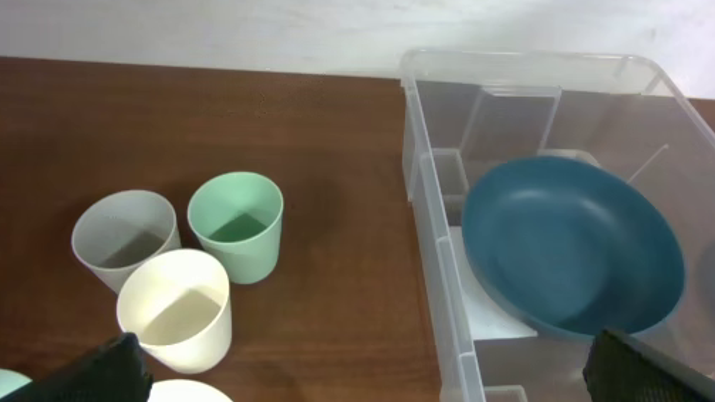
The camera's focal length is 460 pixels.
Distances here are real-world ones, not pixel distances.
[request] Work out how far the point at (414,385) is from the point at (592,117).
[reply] 367 millimetres
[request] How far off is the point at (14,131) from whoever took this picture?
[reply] 541 millimetres
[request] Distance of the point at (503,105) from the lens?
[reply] 509 millimetres
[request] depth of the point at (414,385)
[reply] 381 millimetres
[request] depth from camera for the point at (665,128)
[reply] 450 millimetres
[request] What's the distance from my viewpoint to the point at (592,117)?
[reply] 525 millimetres
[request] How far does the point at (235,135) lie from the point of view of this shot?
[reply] 558 millimetres
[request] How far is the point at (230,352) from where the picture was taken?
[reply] 391 millimetres
